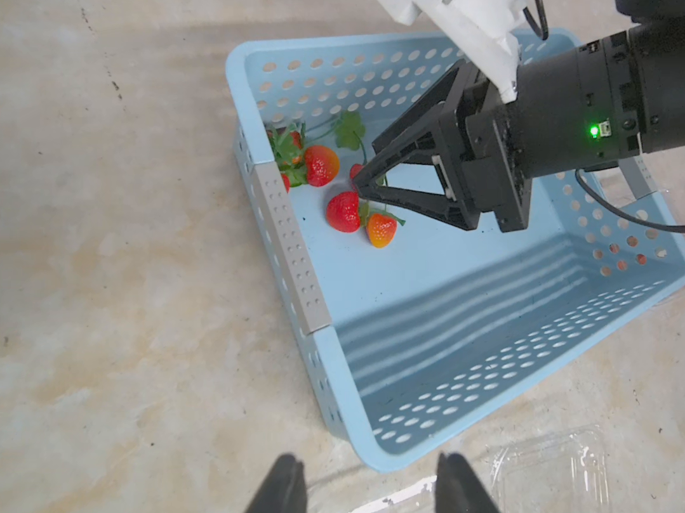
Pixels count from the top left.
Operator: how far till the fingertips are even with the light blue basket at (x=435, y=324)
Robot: around 17.4 cm
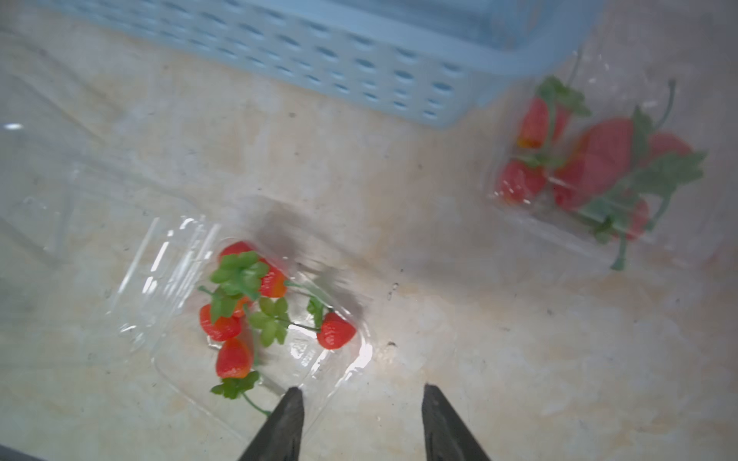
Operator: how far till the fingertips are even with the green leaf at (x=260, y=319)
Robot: around 5.2 cm
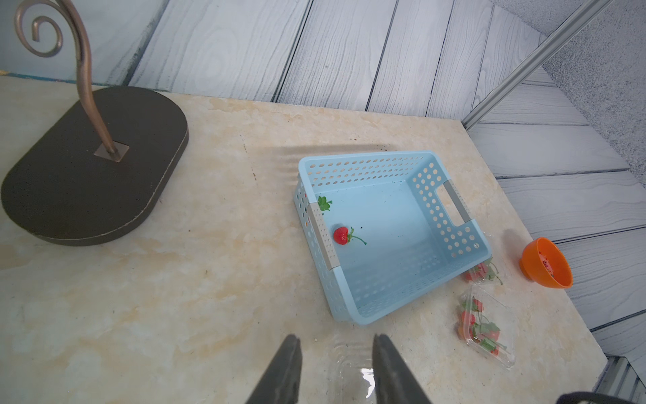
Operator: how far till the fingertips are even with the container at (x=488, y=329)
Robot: around 19.8 cm
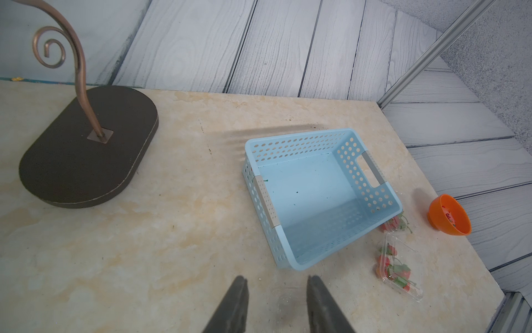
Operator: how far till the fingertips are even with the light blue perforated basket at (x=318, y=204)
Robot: around 27.0 cm
